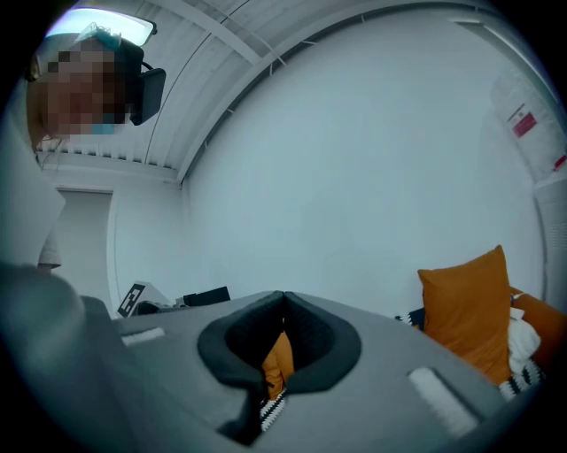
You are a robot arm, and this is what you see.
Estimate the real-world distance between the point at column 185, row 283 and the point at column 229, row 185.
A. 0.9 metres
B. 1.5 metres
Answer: B.
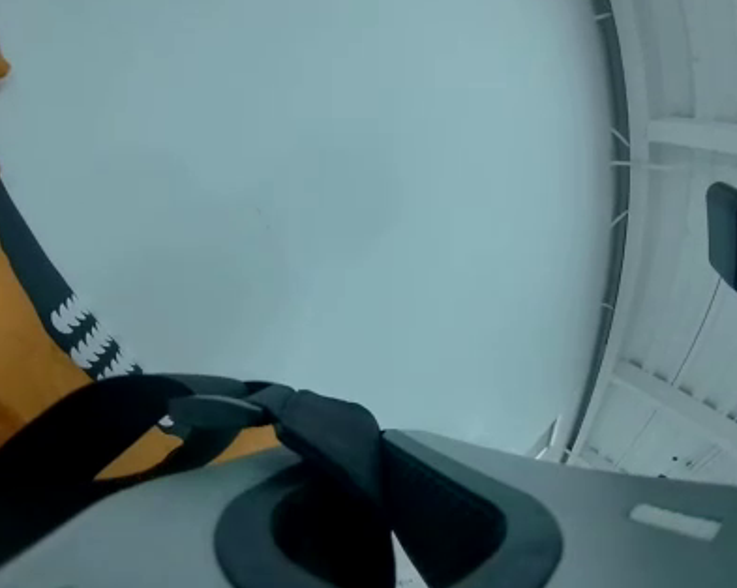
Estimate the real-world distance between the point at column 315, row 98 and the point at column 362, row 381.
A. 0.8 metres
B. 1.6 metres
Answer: A.
